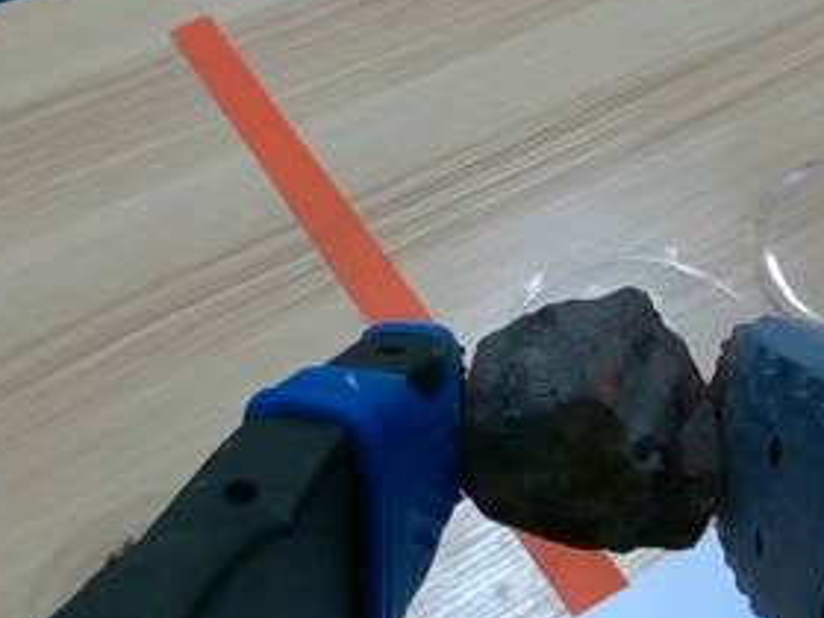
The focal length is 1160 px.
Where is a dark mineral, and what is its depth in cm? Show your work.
Pixel: (590, 428)
Edges: (463, 419), (713, 419)
Span in pixels = 713 − 463 = 250 px
True span ≈ 3.0 cm
Distance from the camera = focal length × true span / span in pixels = 1160 × 3.0 / 250 = 13.9 cm
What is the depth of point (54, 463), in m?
0.38
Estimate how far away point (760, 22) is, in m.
0.50
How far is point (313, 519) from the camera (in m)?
0.11
